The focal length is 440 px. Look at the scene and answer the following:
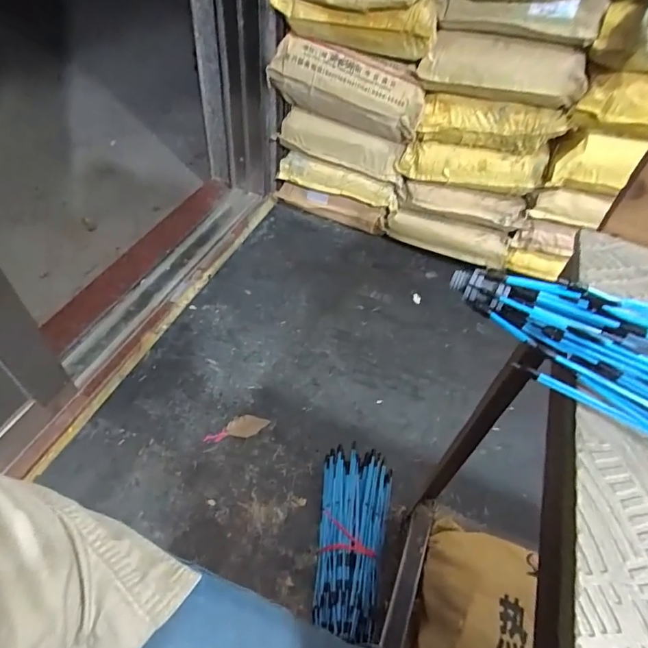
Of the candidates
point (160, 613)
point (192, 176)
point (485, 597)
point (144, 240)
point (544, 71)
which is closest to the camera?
point (160, 613)

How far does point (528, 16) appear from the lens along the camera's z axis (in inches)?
41.52

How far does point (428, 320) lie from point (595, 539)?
1.118 metres

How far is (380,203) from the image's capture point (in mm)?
1452

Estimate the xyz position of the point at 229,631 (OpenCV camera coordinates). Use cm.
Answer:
(-7.3, 23.9, 34.0)

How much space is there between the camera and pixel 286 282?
137.5 cm

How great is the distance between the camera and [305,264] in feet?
4.724

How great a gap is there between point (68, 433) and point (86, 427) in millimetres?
54

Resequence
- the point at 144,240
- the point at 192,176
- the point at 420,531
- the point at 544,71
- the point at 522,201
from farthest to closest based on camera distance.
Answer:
the point at 192,176 > the point at 144,240 > the point at 522,201 > the point at 544,71 > the point at 420,531

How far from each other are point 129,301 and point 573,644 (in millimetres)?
1258

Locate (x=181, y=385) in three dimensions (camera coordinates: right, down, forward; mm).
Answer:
(-365, 157, 1120)

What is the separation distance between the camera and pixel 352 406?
109.0cm

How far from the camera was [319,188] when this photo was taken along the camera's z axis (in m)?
1.488

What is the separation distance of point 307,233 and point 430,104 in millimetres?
547

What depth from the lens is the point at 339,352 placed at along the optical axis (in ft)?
4.001

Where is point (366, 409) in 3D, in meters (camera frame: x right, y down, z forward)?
(0.106, 0.211, 1.086)

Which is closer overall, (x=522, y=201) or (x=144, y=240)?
(x=522, y=201)

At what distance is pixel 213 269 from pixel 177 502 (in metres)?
0.710

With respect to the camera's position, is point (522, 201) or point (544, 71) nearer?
point (544, 71)

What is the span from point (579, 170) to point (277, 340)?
0.945 metres

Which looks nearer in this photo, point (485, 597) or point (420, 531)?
point (485, 597)

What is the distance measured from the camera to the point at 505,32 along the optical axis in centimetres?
111.1

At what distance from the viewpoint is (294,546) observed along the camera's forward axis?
896 mm
